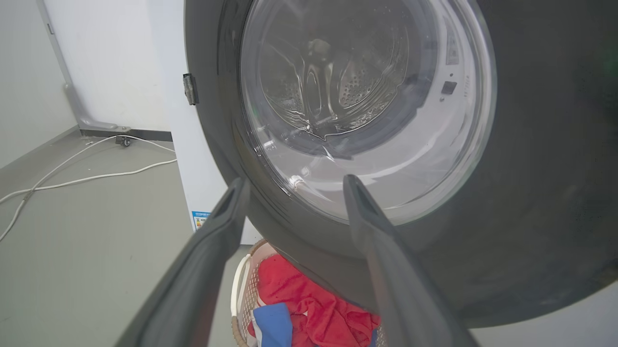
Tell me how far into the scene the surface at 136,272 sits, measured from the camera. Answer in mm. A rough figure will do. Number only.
575

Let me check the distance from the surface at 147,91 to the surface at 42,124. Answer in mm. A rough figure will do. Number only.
393

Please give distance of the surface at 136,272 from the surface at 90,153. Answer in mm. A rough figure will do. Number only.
718

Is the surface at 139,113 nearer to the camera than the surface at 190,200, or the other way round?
surface at 190,200

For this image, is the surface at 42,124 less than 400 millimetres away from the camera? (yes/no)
No.

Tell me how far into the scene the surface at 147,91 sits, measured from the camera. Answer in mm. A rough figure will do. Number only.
971

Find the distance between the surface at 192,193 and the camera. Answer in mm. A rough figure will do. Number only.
533

